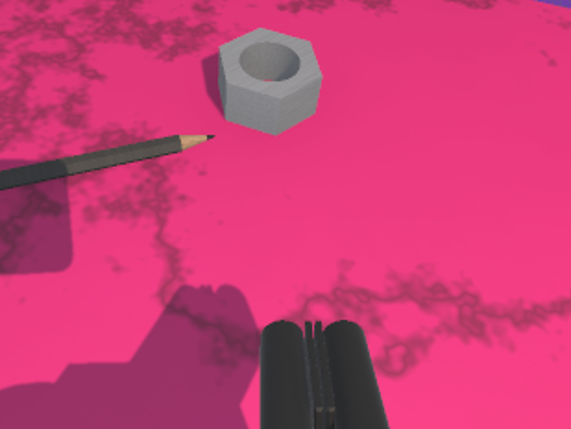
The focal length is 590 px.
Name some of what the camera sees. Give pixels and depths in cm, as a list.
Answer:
- pencil [67,167]: 21.3 cm
- nut [268,63]: 25.4 cm

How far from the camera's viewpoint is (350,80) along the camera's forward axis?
0.27 m

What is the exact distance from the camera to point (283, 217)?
0.22 meters

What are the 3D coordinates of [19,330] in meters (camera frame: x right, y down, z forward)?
(-0.083, 0.036, 0.180)

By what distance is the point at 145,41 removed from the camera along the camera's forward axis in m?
0.27

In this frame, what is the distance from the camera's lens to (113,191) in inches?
8.50

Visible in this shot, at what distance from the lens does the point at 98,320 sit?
0.607 ft

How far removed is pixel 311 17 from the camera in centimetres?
29.2

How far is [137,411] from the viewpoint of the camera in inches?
6.69

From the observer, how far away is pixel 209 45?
0.27 meters
